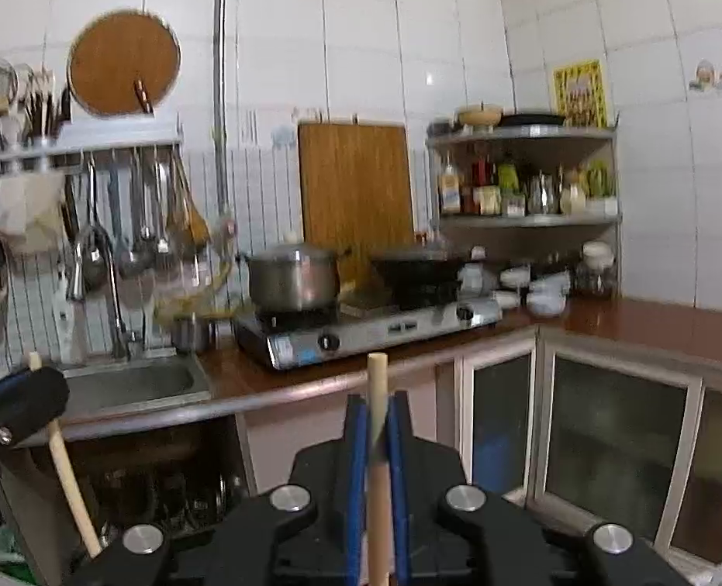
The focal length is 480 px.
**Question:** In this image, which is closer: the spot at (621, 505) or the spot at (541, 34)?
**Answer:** spot at (621, 505)

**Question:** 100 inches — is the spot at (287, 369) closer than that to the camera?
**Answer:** yep

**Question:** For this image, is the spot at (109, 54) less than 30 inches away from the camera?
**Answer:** nope

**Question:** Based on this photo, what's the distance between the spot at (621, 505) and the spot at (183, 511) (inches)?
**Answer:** 52.9

